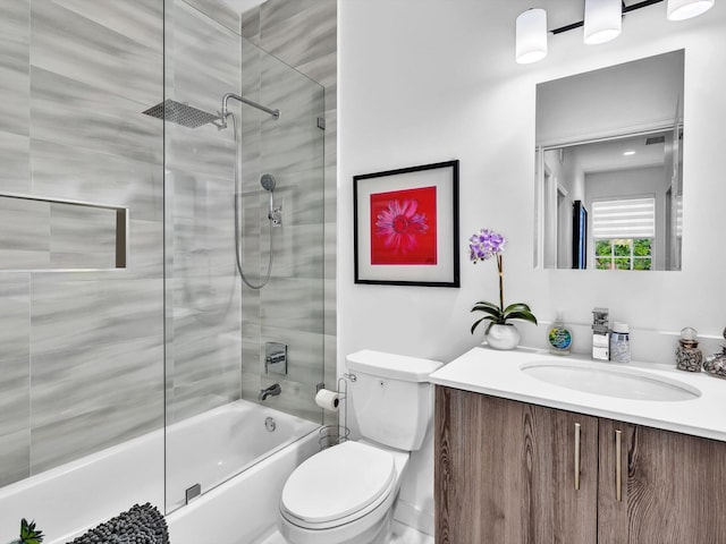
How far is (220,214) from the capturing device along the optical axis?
164 centimetres

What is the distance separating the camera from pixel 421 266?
69.2 inches

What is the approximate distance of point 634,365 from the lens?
1.25 m

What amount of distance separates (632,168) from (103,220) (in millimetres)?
2179

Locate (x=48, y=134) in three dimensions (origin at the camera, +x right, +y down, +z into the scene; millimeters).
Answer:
(-1296, -568, 1541)

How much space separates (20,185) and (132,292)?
60 cm

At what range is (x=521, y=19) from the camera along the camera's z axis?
1387 mm

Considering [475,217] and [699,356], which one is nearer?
[699,356]

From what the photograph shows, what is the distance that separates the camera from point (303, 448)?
190 cm

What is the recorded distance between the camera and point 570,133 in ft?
4.60

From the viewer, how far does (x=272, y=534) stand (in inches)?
65.5

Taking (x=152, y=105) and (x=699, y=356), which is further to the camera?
(x=152, y=105)

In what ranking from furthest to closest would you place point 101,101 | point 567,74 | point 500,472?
point 101,101, point 567,74, point 500,472

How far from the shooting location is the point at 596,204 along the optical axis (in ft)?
4.46

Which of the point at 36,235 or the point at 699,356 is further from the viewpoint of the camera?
the point at 36,235

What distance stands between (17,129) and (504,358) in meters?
2.05

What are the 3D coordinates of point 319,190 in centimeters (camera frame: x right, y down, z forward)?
(-24, -45, 207)

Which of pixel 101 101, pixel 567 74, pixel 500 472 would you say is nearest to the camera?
pixel 500 472

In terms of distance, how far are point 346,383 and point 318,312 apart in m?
0.42

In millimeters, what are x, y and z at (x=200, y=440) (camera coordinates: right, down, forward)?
(-657, 680, 1510)

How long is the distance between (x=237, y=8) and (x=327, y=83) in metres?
0.89

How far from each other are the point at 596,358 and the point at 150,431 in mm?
2010

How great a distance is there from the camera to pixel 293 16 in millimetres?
2158
